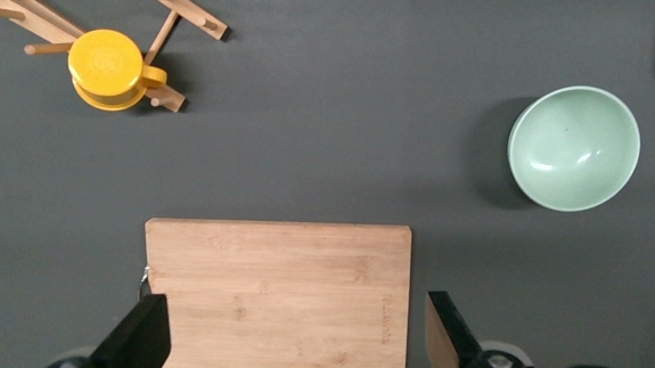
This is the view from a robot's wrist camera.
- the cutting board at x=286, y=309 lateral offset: left 4.2 centimetres
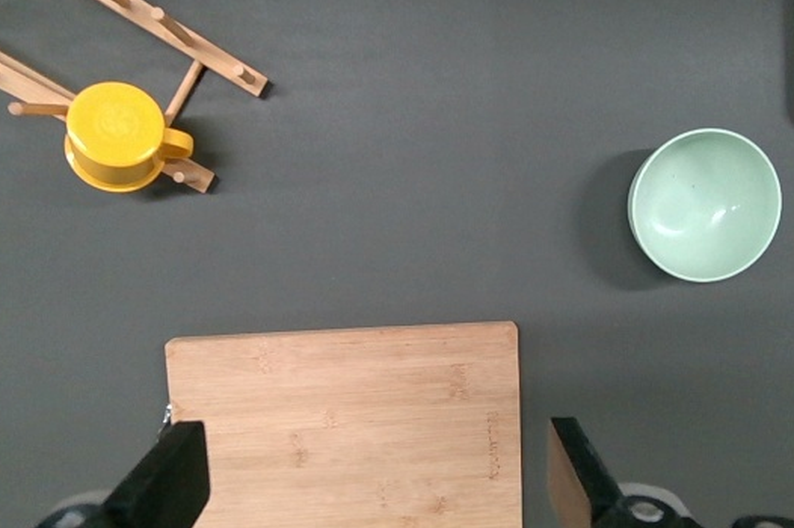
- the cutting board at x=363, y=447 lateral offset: left 4.2 centimetres
